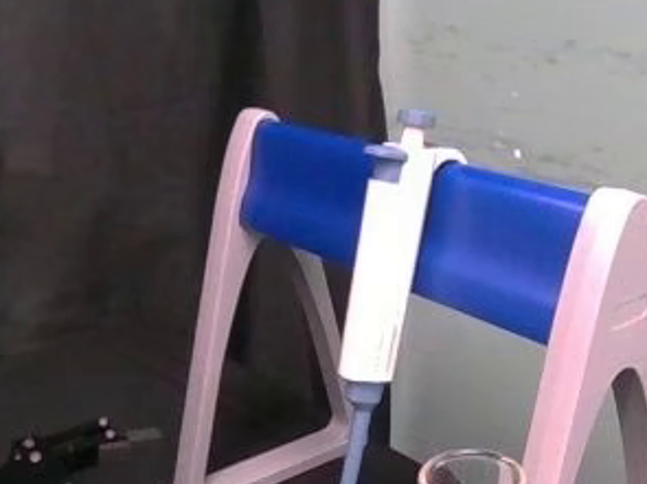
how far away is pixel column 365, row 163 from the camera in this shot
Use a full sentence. From the look of it, pixel column 365, row 163 is 47.4 cm from the camera.
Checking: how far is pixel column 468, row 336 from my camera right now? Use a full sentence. The camera sees pixel column 468, row 336 at a depth of 99.3 cm.
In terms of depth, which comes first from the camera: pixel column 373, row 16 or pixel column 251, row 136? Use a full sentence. Comparing pixel column 373, row 16 and pixel column 251, row 136, the smaller distance from the camera belongs to pixel column 251, row 136.
